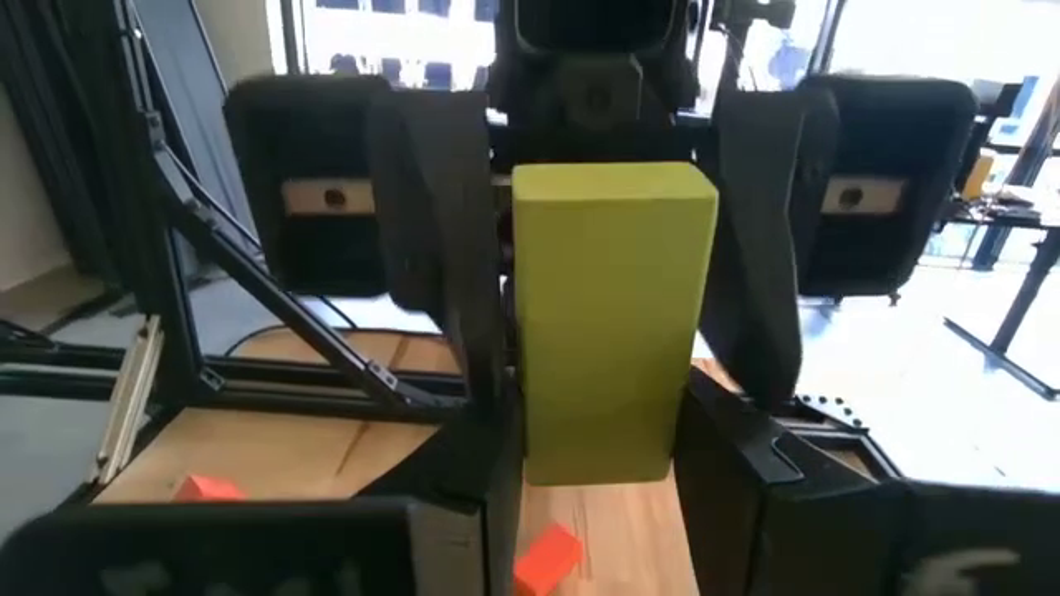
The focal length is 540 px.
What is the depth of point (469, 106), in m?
0.125
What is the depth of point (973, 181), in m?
2.139
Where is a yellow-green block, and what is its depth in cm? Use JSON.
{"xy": [616, 221], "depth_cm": 7.8}
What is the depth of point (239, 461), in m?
0.505
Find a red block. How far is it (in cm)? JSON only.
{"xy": [550, 560], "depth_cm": 42.2}
